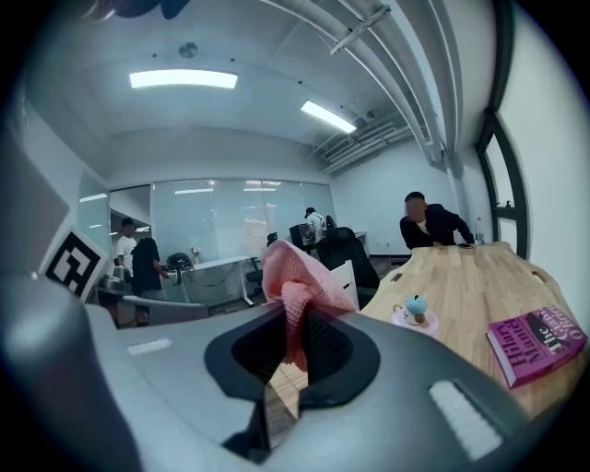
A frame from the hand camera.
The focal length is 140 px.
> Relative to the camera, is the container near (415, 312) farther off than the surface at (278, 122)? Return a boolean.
false
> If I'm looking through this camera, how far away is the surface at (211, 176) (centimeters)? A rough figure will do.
233
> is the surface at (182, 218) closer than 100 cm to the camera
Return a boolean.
false
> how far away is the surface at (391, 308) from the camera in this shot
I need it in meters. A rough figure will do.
0.39
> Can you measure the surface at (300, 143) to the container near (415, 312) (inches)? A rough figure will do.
170
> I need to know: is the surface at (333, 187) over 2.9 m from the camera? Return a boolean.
true
